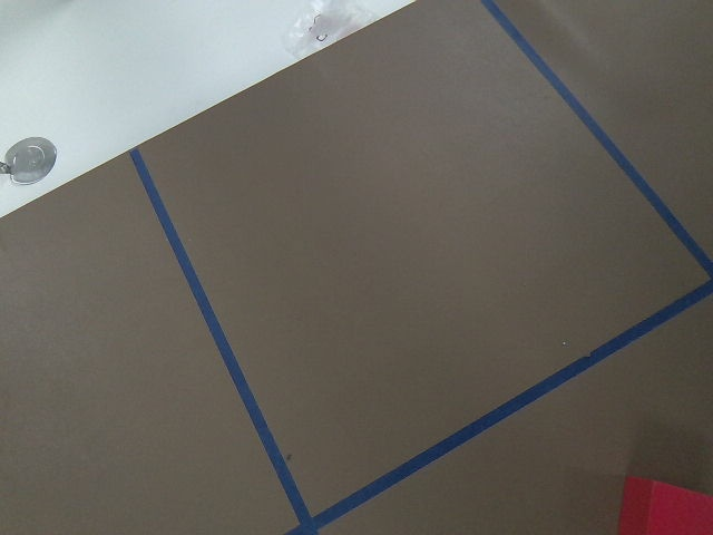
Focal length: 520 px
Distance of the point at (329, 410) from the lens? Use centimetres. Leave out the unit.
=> 44.1
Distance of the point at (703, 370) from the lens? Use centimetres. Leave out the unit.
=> 42.2
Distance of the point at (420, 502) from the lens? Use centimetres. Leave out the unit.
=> 41.4
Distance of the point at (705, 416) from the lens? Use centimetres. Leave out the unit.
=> 41.2
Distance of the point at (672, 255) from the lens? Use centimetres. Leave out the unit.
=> 45.2
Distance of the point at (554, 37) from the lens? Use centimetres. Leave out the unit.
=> 52.7
